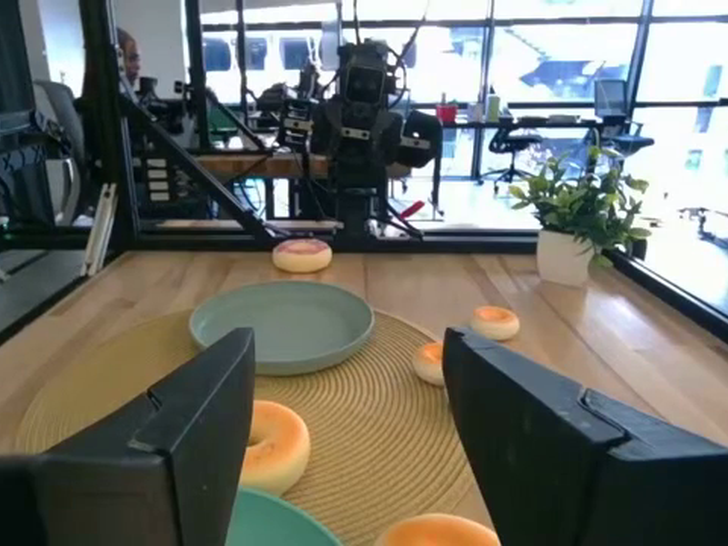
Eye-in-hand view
To nudge the pale yellow donut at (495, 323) with the gripper, which way should the gripper head, left or right, from the camera's view?

Right

With x growing to the right, is centre_x minus the pale yellow donut's x greater than zero?

No

